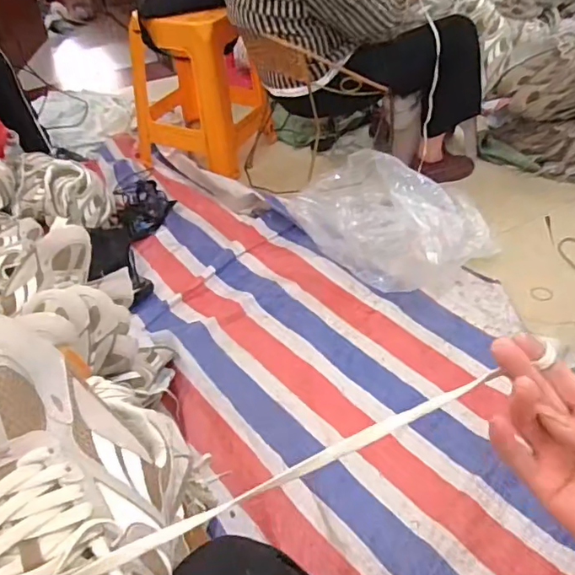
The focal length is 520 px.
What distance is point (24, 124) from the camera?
5.060 ft

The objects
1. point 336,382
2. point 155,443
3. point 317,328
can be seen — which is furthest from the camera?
point 317,328

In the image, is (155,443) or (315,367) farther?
(315,367)

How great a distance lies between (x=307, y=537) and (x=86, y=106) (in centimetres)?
168.2

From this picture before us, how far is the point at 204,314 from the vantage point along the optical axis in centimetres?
121.6

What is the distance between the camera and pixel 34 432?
31.3 centimetres

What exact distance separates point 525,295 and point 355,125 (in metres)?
0.94

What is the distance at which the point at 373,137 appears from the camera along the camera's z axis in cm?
185.6

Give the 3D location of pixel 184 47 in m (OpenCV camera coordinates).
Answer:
(-0.279, -0.647, 1.390)

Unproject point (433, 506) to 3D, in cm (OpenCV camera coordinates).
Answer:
(24.9, 37.3, 90.5)

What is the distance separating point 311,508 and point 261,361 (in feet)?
1.08

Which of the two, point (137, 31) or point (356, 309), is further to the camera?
point (137, 31)

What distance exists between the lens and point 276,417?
3.332 feet

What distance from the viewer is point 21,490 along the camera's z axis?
11.85 inches

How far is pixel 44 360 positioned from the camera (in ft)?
1.10

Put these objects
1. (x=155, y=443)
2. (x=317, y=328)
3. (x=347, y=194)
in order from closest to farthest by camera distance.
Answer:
(x=155, y=443)
(x=317, y=328)
(x=347, y=194)

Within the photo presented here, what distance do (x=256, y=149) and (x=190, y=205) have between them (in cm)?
36.9

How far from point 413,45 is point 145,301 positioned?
98.3cm

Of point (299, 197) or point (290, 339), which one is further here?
point (299, 197)

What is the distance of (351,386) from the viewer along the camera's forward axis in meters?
1.07

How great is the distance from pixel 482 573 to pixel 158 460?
2.088 ft

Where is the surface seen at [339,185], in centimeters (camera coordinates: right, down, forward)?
(13.7, -26.8, 137.5)

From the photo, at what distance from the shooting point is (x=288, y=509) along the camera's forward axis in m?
0.90
